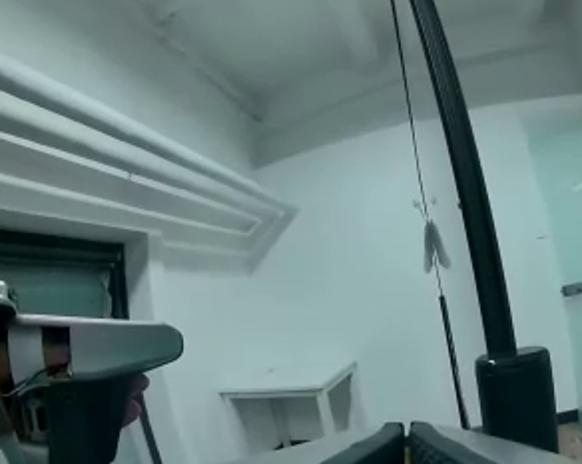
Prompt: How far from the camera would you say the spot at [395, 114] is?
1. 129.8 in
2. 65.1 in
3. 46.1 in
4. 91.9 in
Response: 4

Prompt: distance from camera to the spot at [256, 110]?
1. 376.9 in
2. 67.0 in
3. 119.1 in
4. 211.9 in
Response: 3

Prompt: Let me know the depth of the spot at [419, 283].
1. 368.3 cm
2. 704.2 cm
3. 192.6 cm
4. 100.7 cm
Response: 3

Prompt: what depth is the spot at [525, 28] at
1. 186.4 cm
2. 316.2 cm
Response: 1

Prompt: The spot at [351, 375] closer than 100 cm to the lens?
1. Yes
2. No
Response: 2

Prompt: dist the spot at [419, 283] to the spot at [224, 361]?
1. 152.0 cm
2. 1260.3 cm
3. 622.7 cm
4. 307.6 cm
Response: 1

